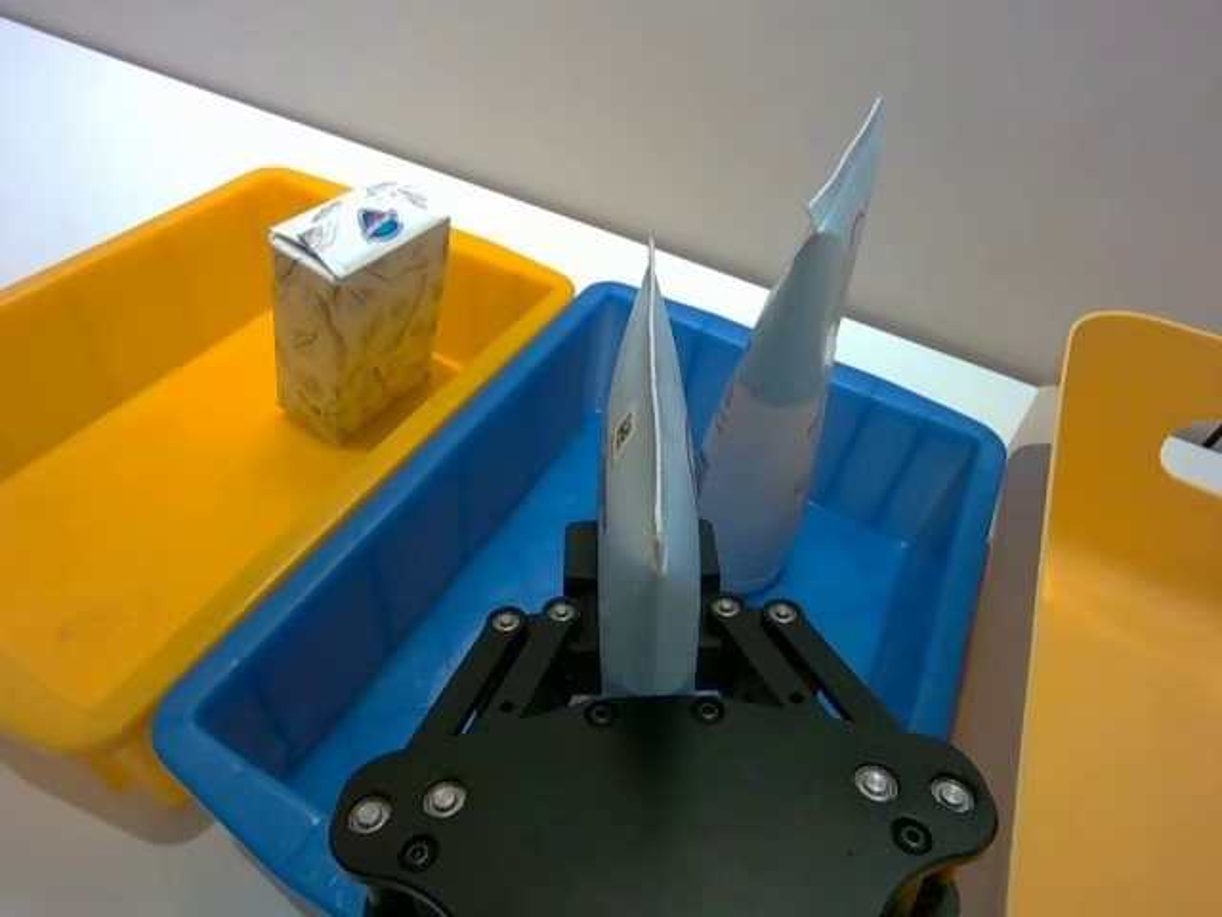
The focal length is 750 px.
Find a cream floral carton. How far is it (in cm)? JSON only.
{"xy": [356, 306], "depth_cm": 25.6}
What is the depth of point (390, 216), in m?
0.257
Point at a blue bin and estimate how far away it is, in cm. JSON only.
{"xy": [440, 574], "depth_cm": 25.7}
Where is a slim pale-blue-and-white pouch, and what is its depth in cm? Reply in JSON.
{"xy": [646, 518], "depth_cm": 13.5}
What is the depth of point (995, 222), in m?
0.399
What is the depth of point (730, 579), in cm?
27.9
